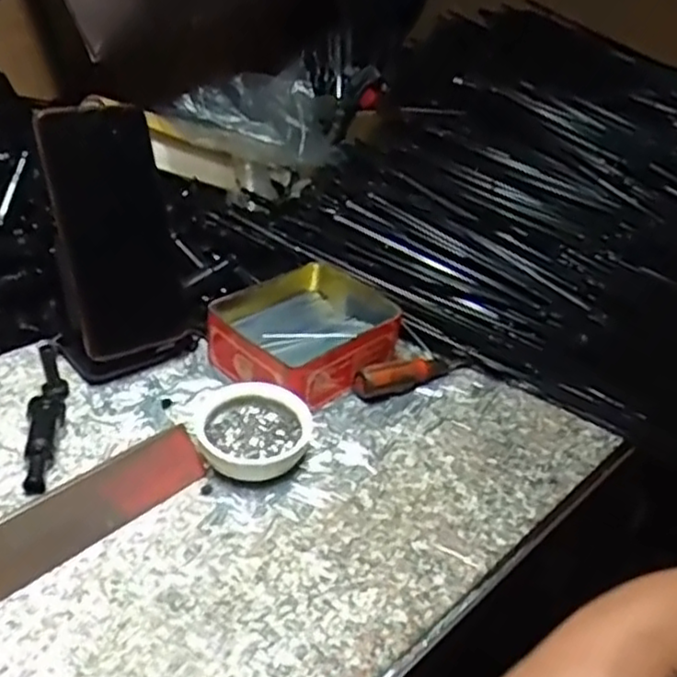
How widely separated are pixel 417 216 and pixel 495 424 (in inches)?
8.36

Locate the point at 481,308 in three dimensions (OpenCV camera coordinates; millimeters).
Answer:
(118, -25, 589)

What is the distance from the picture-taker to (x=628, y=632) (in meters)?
0.272

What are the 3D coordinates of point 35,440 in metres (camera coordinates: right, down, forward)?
(-0.187, 0.063, 0.442)

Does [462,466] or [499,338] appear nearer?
[462,466]

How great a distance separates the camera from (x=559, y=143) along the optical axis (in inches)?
25.76

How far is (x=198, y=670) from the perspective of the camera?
0.347 metres

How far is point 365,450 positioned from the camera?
488mm

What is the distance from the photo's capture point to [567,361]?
562 millimetres

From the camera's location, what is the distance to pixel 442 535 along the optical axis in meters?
0.435

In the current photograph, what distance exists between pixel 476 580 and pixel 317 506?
0.104 m

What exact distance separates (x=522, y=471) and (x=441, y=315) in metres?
0.153

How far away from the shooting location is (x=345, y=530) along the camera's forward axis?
0.429 m

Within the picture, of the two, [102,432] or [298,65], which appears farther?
[298,65]

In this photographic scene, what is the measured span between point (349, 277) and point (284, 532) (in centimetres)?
23.7

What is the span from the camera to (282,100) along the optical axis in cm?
77.5

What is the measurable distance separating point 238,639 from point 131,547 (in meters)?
0.084

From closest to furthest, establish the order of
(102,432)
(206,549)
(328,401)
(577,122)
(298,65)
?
(206,549), (102,432), (328,401), (577,122), (298,65)

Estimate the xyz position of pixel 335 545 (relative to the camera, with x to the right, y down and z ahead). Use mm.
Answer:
(-2, 121, 418)

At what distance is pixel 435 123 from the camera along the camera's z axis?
70.5cm

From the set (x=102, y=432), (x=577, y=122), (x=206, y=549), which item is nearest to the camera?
(x=206, y=549)

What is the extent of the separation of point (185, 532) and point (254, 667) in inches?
3.68
